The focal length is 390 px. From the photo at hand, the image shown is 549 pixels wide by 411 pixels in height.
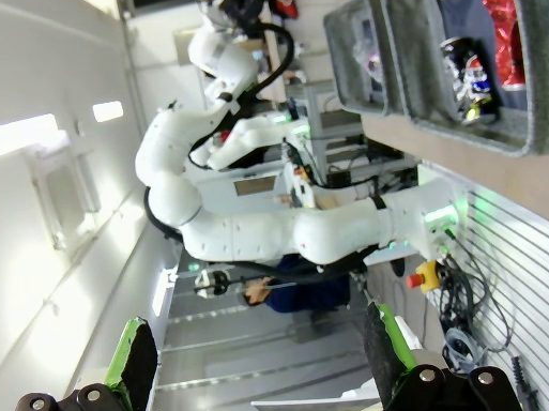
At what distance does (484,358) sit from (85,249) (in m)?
2.975

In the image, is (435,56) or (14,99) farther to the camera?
(14,99)

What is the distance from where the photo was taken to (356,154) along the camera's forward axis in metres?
2.578

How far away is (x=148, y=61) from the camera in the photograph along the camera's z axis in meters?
5.112

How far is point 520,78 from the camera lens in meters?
0.338

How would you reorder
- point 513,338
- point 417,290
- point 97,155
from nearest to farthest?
point 513,338, point 417,290, point 97,155

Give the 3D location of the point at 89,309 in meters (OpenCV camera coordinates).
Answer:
(-1.447, 0.819, 2.769)

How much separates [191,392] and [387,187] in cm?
263.8

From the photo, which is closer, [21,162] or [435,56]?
[435,56]

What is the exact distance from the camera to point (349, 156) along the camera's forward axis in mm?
2554

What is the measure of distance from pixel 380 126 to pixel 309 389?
10.753 feet

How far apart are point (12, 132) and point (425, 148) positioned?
99.52 inches

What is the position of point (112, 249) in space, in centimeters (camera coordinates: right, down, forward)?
(-153.1, 41.8, 349.3)

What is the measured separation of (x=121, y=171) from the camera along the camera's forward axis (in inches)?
161.36

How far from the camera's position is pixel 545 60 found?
29.1 centimetres

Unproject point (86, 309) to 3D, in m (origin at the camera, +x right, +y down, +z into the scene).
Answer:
(-1.454, 0.808, 2.726)

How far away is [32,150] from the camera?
7.896 ft

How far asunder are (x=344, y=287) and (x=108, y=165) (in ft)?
8.628

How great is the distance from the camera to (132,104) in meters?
5.068

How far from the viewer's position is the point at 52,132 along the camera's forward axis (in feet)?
9.018

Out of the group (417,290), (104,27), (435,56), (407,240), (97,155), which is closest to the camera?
(435,56)

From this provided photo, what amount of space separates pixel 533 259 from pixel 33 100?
3.103 metres

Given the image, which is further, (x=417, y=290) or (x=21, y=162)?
(x=417, y=290)
